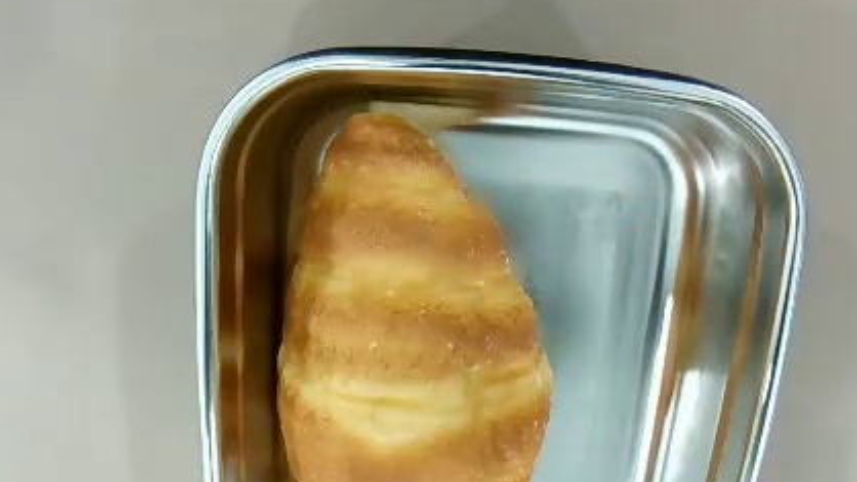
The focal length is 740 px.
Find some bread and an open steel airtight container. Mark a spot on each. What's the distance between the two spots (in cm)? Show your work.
Bread: at (417, 370), depth ~ 16.4 cm
Open steel airtight container: at (767, 318), depth ~ 15.1 cm
Difference across the image ~ 7.8 cm
Depth difference = 16.4 - 15.1 = 1.3 cm
Straight-line distance = sqrt(difference across the image**2 + depth difference**2) = sqrt(7.8**2 + 1.3**2) = 7.9 cm
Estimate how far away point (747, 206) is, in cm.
15.8
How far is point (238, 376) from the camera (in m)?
0.174
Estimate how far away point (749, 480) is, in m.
0.159
